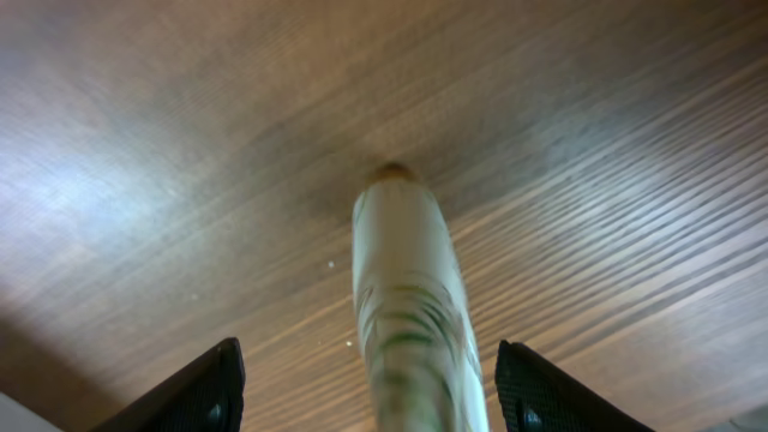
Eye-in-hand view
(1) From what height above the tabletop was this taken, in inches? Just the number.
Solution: 9.2
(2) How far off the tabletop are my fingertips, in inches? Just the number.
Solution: 6.3
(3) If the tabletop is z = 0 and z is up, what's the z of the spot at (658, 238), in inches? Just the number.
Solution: 0.0
